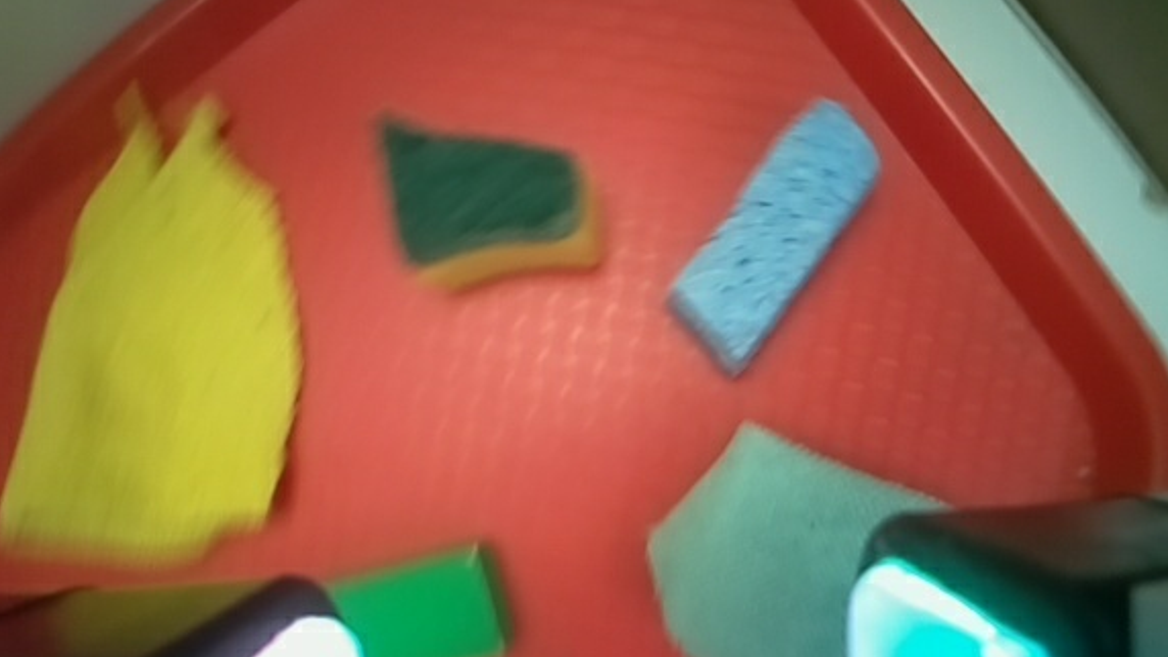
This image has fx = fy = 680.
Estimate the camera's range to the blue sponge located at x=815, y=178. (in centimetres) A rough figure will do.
Its depth is about 17 cm.
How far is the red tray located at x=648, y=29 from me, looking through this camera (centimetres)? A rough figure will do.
Looks like 20 cm.
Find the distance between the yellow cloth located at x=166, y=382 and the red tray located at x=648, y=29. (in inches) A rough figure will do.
Estimated: 7 in.
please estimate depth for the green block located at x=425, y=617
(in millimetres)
179 mm.
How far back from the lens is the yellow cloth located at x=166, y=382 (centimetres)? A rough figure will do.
19 cm or so.
